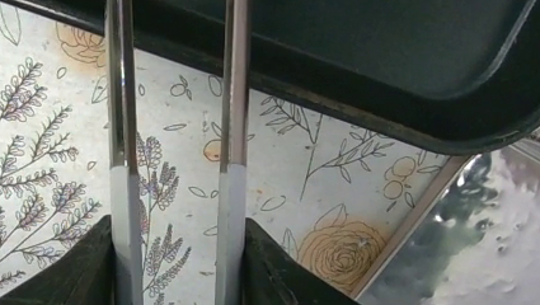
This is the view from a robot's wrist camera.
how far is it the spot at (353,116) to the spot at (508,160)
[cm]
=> It comes to 8.3 cm.
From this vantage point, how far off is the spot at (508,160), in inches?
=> The camera is 9.4 in from the spot at (508,160).
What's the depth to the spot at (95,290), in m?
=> Looks like 0.097 m.
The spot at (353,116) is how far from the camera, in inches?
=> Looks like 7.6 in.
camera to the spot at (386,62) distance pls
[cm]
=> 21.5 cm from the camera.
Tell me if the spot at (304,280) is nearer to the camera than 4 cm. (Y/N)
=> N.
